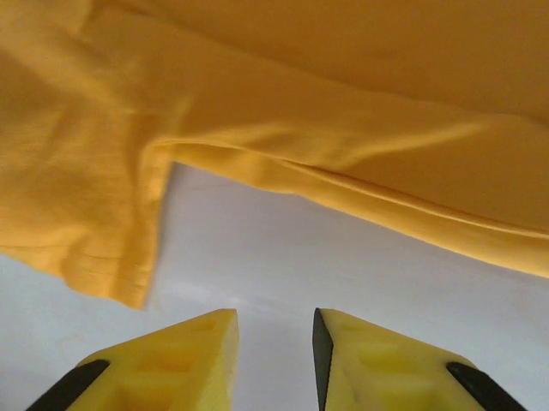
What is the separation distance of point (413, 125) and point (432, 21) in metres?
0.033

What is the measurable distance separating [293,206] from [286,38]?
5.9 centimetres

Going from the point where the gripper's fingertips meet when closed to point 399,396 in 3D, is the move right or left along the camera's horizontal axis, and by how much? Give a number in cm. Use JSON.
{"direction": "right", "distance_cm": 2.1}

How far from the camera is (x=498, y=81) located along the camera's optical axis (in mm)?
110

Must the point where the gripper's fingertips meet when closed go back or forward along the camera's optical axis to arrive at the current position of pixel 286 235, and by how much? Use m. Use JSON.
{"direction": "forward", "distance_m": 0.036}

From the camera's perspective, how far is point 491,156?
0.368 feet

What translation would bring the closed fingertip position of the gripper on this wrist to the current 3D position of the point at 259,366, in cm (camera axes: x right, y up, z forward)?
(-0.7, -3.5, 4.9)

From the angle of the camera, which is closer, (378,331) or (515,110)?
(378,331)

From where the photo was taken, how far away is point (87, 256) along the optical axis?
0.443ft

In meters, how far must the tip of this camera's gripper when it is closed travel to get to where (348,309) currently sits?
0.048

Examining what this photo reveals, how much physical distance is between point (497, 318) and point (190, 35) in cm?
15.1

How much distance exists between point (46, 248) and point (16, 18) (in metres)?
0.087

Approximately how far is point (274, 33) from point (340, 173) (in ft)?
0.173

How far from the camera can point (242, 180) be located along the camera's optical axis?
124 mm

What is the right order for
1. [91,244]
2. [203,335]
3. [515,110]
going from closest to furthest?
[203,335] → [515,110] → [91,244]

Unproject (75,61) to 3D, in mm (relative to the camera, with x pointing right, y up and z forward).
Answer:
(-72, 53, 122)

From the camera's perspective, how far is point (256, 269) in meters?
0.135

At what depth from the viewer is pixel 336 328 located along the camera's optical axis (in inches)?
3.05

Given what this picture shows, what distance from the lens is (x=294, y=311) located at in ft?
0.445

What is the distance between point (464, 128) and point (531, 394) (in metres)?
0.105

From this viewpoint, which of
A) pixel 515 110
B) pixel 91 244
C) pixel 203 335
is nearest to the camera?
pixel 203 335

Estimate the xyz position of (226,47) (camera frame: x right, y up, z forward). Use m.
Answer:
(-0.016, 0.055, 0.116)

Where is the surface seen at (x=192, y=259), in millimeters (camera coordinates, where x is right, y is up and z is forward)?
(-33, -22, 138)

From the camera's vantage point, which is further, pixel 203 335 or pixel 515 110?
pixel 515 110

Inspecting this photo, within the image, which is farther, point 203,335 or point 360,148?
point 360,148

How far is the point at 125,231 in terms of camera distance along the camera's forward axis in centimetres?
13.0

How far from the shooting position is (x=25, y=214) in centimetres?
13.4
